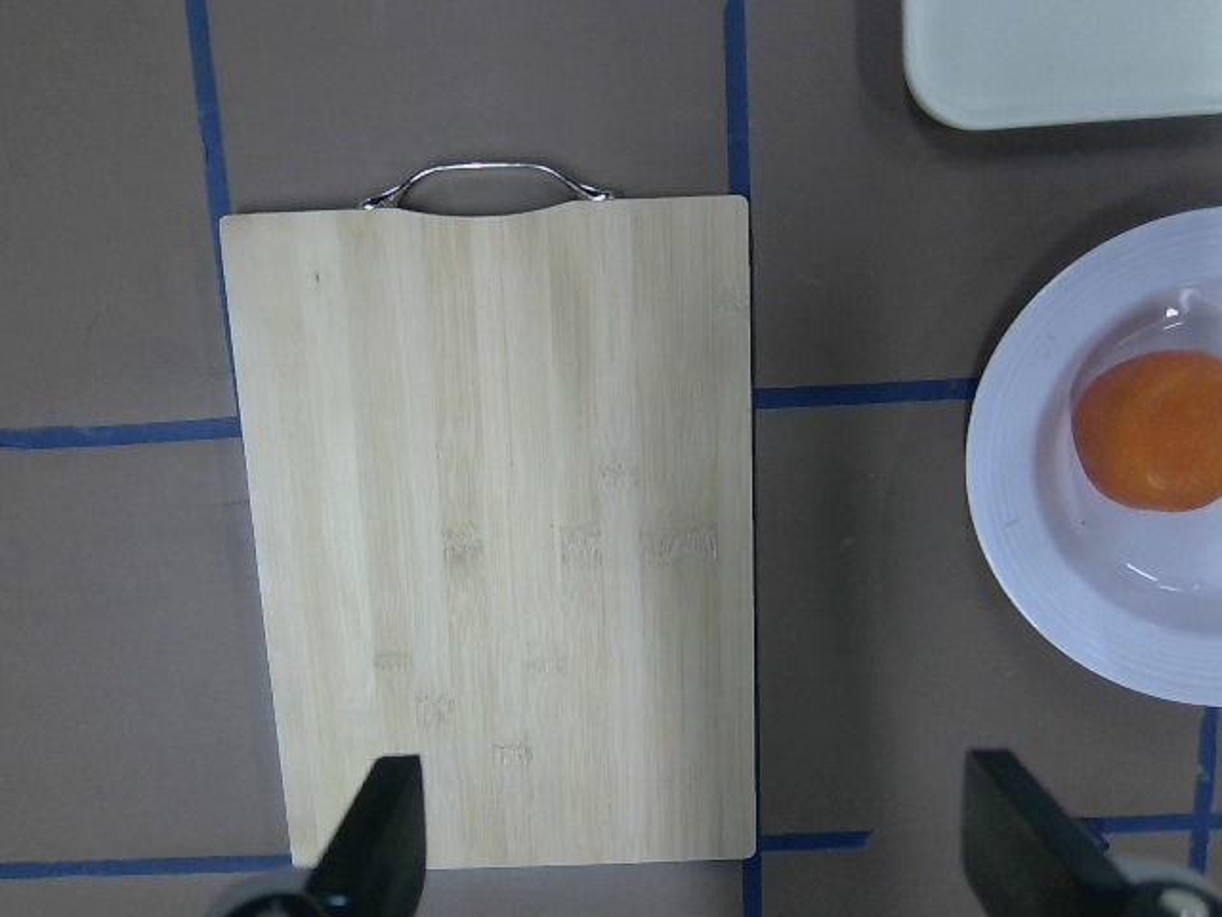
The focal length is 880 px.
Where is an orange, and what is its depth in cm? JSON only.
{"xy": [1148, 419], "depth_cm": 38.2}
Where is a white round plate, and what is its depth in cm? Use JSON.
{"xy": [1114, 581], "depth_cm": 43.4}
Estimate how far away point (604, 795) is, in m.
0.455
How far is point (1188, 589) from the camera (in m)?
0.438
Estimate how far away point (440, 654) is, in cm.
44.1
